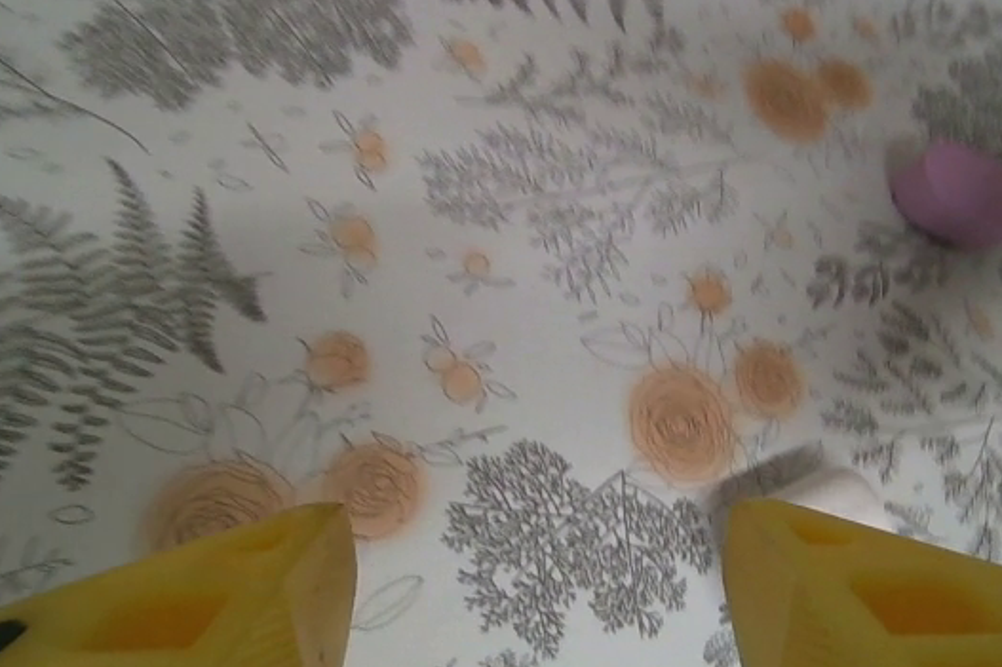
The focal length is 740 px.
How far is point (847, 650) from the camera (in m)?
0.060
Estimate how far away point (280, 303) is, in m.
0.228
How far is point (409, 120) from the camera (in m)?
0.273
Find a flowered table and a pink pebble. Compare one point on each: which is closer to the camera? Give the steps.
Flowered table: at (293, 187), depth ≈ 24.7 cm
Pink pebble: at (961, 192), depth ≈ 31.7 cm
Comparison: 24.7 < 31.7
Closer: flowered table
